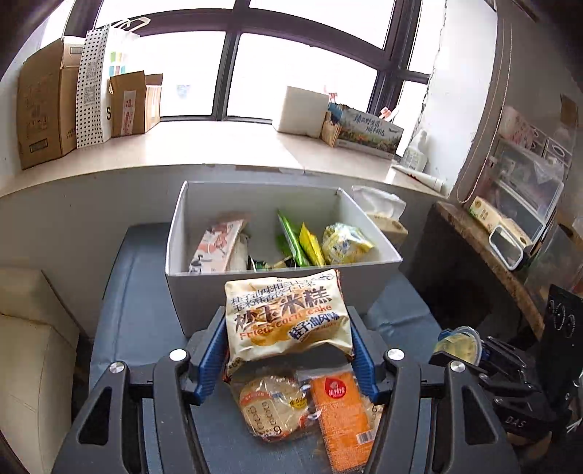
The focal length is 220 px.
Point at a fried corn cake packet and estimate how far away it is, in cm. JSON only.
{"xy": [286, 317], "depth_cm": 10.2}
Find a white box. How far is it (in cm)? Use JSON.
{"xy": [204, 291], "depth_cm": 20.8}
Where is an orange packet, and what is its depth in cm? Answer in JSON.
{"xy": [338, 412], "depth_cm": 19.5}
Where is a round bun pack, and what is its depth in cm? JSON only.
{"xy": [273, 405], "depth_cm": 20.1}
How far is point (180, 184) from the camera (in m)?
0.382
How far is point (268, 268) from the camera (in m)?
0.332
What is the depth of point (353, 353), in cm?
9.1
